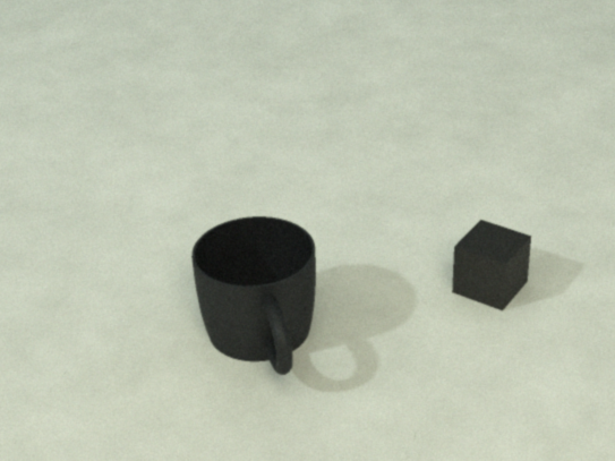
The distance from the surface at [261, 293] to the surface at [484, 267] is 16 cm.
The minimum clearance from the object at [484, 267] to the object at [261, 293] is 10 cm.
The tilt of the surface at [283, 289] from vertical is 0 degrees.
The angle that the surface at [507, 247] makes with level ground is 0 degrees.
